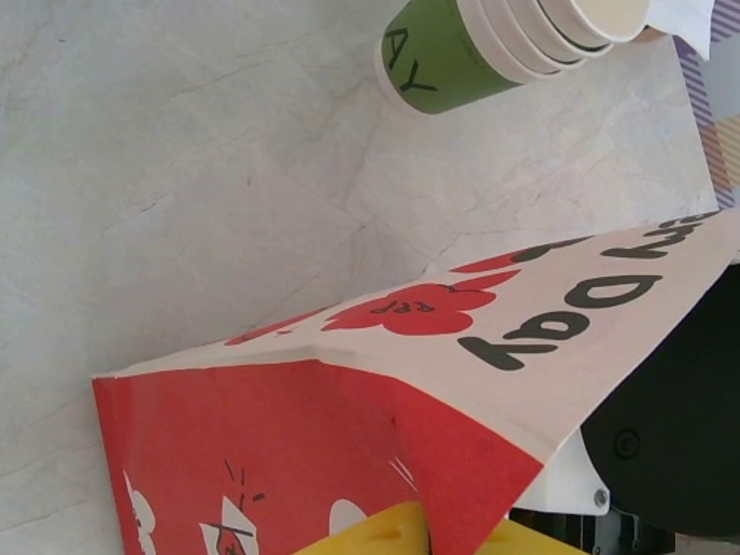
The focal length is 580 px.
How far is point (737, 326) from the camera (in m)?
0.107
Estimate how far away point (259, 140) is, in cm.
32.7
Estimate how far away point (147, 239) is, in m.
0.287
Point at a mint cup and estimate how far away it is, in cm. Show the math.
Pixel: (442, 62)
Endpoints: (411, 2), (469, 102)
Span in the image = √((469 − 411)² + (102 − 2)²) = 116 px
Real span ≈ 6.6 cm
Depth = focal length × real span ÷ span in the image = 580 × 6.6 ÷ 116 = 33.0 cm
